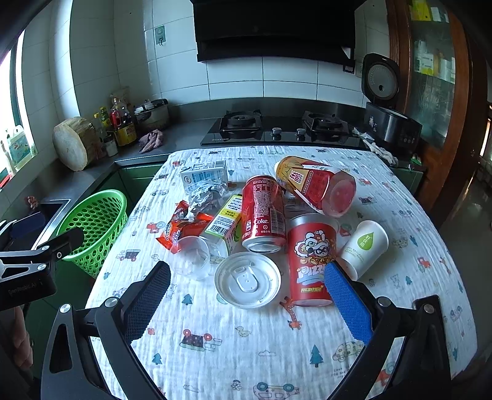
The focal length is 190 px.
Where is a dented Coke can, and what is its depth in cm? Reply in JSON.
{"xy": [263, 214], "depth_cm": 25.6}
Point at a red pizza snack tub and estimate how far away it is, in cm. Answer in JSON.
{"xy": [311, 262], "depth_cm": 21.8}
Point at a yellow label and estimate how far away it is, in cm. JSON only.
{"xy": [226, 225], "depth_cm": 28.9}
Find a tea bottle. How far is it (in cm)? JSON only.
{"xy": [317, 185], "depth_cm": 23.3}
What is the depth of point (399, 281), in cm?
22.9
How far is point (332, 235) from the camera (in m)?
0.241
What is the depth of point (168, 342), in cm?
19.8
